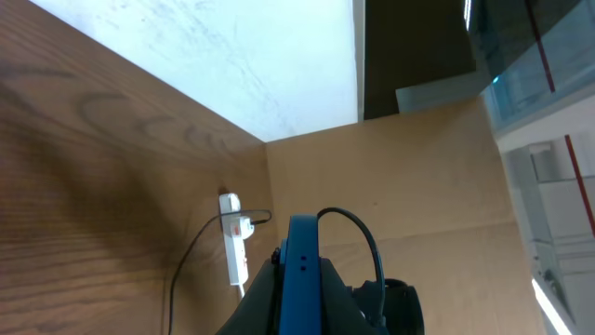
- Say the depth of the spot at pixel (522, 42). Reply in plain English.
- The depth is 275.5 cm.
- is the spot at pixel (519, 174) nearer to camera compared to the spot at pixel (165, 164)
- no
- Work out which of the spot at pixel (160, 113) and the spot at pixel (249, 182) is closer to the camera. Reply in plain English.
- The spot at pixel (160, 113) is closer to the camera.
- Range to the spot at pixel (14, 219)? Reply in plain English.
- Its depth is about 27.9 cm.
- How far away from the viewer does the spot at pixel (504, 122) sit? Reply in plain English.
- I'd estimate 266.5 cm.
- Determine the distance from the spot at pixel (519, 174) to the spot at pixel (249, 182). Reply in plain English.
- ~299.8 cm
